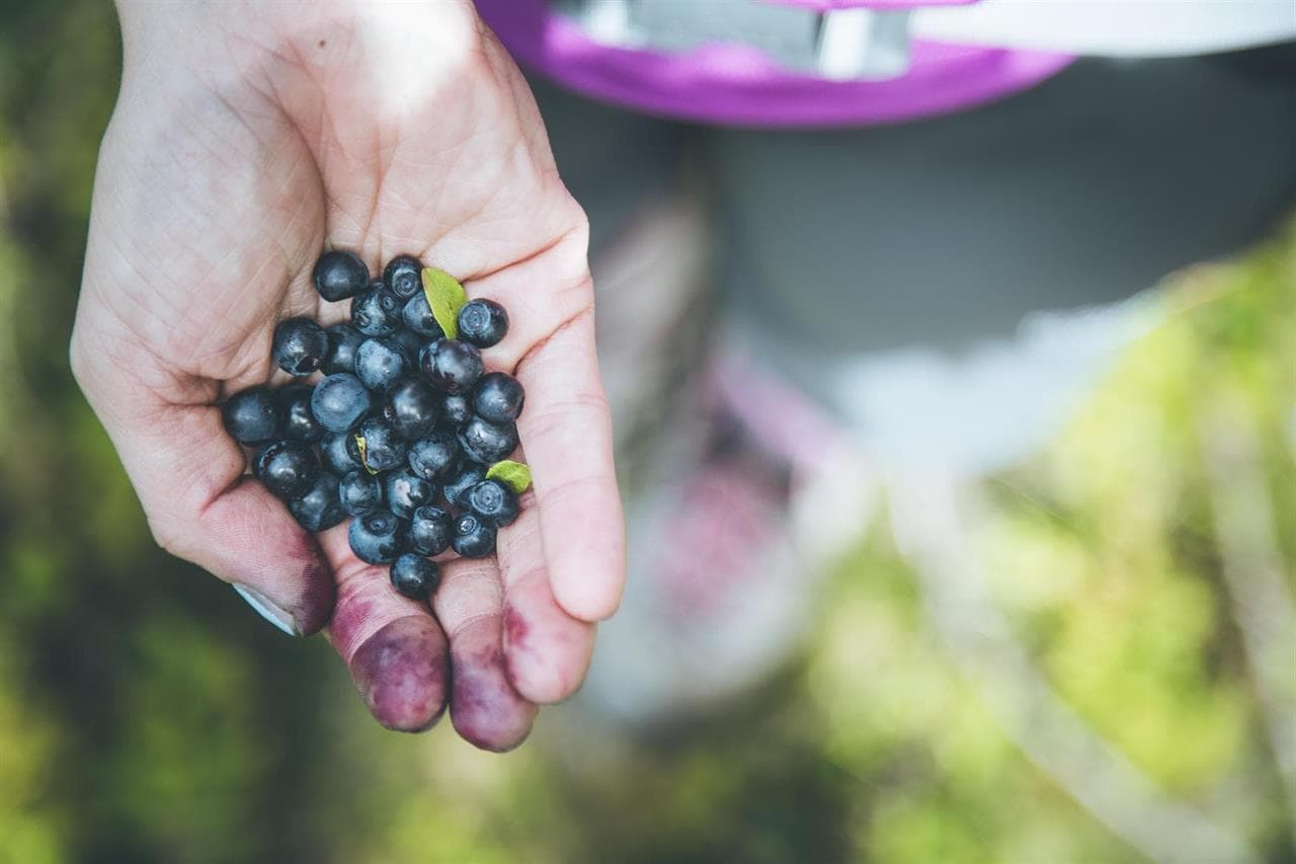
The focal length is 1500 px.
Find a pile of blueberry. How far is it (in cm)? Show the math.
Location: (390, 420)
Opposite edges: (343, 252), (434, 590)
Span in the image = √((434 - 343)² + (590 - 252)²) = 350 px
Actual span ≈ 6.3 cm
Distance from the camera = focal length × actual span / span in the image = 1500 × 6.3 / 350 = 27.0 cm
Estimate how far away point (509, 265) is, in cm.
27.7
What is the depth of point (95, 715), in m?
0.363
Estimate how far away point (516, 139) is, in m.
0.267
